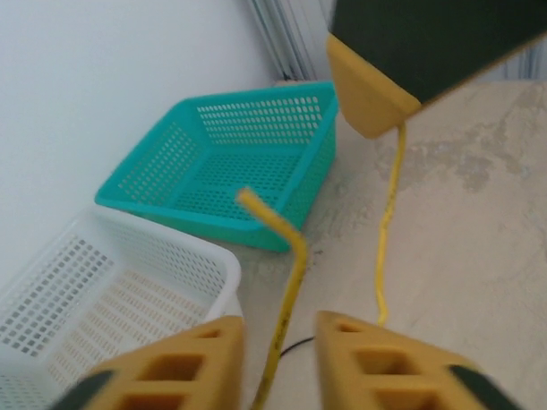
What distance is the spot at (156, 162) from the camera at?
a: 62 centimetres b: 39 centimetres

a: 62 centimetres

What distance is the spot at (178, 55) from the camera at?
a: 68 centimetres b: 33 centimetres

a: 68 centimetres

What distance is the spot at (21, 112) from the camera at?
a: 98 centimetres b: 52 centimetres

b: 52 centimetres

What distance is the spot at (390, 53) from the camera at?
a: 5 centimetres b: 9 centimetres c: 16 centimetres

b: 9 centimetres

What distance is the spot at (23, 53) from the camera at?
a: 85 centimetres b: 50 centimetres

b: 50 centimetres

